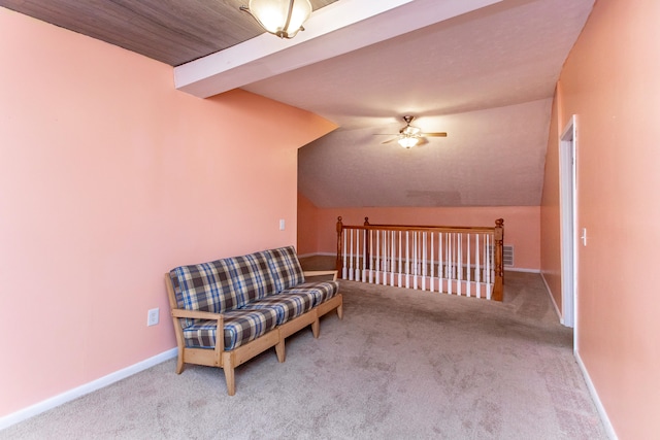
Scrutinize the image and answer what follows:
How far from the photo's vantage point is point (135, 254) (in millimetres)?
2367

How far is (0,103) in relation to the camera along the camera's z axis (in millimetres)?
1765

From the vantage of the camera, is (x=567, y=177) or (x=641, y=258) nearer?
(x=641, y=258)

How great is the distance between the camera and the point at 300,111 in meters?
4.02

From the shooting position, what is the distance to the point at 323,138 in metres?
5.52

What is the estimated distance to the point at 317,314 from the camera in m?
2.95

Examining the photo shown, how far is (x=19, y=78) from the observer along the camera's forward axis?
183 centimetres

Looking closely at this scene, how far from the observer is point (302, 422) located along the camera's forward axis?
1.77 metres

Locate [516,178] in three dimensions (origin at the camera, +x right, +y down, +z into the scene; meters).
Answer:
(3.23, -0.72, 5.47)

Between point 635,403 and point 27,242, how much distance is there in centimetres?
323

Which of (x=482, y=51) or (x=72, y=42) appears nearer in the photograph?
(x=72, y=42)

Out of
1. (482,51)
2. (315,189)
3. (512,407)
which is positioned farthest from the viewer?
(315,189)

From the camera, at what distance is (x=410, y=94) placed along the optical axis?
333 centimetres

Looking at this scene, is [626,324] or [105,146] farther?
[105,146]

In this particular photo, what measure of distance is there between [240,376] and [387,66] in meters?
2.74

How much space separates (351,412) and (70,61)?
2812 mm

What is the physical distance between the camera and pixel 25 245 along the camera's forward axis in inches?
73.1

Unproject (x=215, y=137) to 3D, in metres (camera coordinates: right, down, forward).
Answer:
(-1.07, -0.77, 2.93)

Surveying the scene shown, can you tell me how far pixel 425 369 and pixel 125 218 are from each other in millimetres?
2488

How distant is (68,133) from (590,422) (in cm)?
356

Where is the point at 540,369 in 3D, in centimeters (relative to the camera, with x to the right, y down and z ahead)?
(157, 111, 235)

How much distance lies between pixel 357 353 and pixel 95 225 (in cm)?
218

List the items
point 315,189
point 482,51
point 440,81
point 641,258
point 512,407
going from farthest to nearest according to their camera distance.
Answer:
point 315,189 > point 440,81 > point 482,51 > point 512,407 > point 641,258
